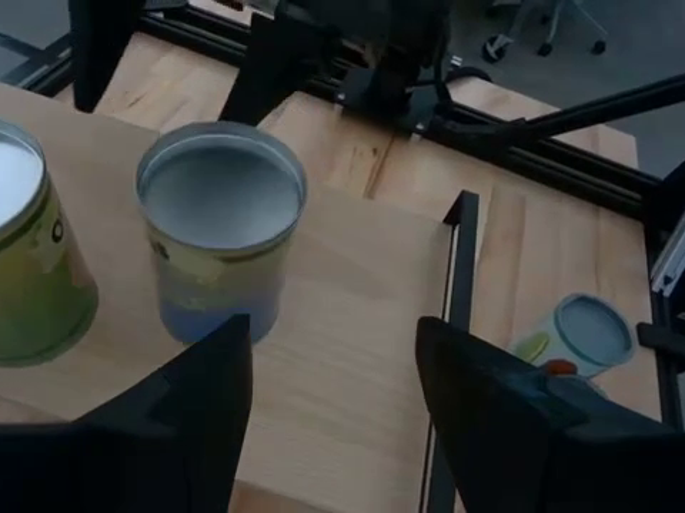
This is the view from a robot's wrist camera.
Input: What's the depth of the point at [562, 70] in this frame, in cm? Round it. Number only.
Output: 274
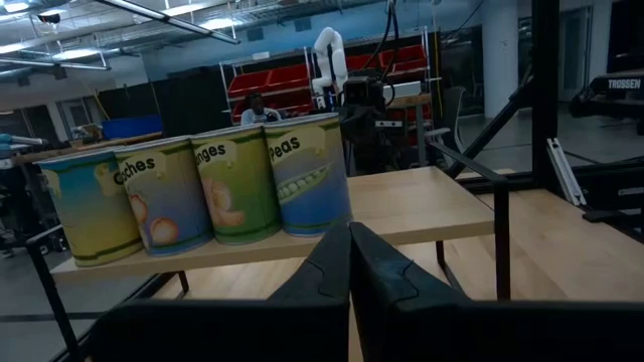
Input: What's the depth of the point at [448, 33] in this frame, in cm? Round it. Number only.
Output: 402
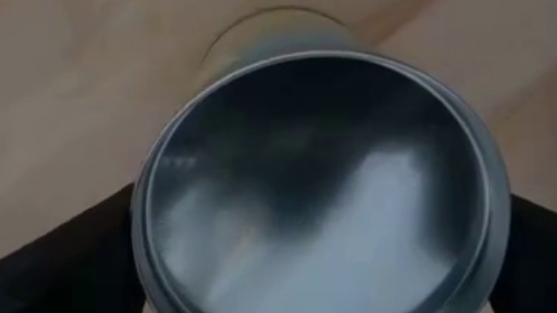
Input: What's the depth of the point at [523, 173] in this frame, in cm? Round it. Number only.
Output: 20
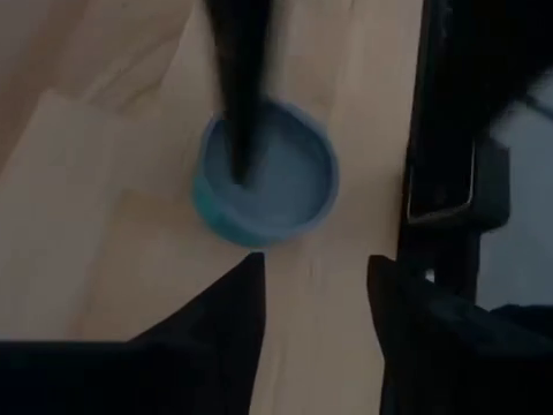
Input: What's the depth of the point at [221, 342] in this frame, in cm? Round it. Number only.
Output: 6
